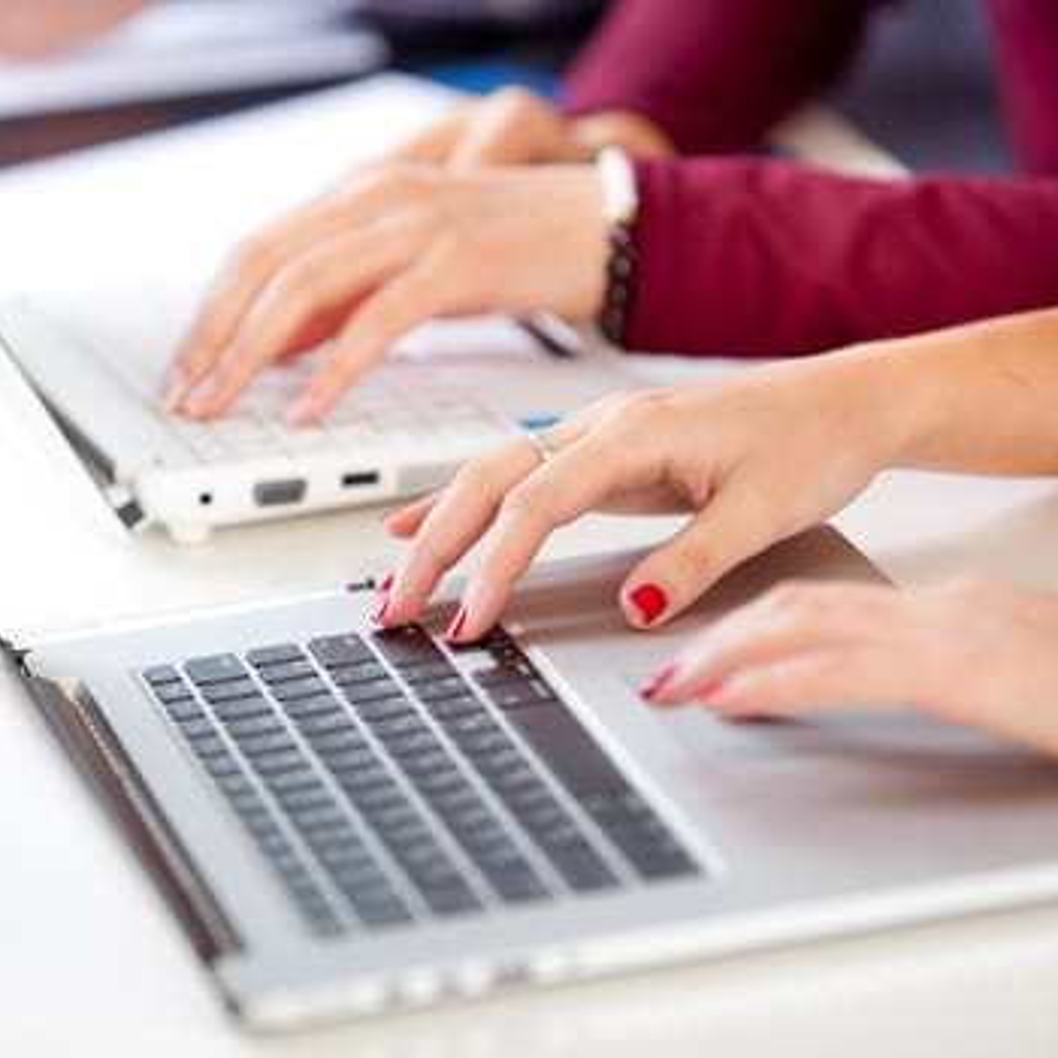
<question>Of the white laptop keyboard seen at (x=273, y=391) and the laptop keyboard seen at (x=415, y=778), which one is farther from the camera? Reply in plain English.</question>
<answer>That would be the white laptop keyboard.</answer>
